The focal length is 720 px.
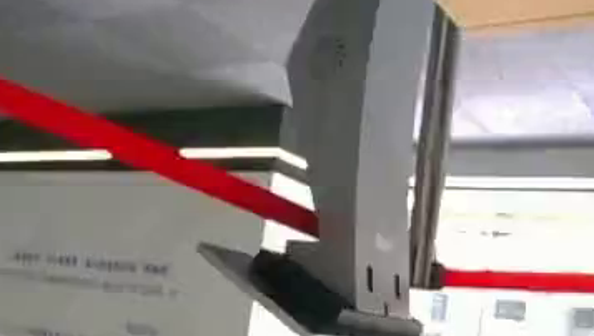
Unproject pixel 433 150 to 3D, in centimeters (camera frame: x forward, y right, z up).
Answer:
(166.6, 32.1, 3.9)

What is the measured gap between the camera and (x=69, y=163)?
408.8 centimetres

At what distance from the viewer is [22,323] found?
12.924 feet

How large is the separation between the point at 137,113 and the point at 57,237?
0.785 metres

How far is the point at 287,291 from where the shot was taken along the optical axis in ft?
3.940

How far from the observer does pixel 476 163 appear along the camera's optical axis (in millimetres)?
3487

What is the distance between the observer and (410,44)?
144.1 cm

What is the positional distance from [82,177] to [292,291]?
2991mm

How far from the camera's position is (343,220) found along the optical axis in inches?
50.22

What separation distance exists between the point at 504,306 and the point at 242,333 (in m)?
1.353

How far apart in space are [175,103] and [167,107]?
85mm

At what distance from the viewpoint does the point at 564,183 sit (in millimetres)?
3314

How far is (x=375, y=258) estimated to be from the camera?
1.295 metres

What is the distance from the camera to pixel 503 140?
333.1cm

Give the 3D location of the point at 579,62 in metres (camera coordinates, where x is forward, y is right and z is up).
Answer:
(2.380, 0.955, 0.355)

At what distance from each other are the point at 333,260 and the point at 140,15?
1.699 metres

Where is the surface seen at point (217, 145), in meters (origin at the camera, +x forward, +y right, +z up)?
(3.537, -0.368, 0.098)

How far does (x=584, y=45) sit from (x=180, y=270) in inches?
80.79
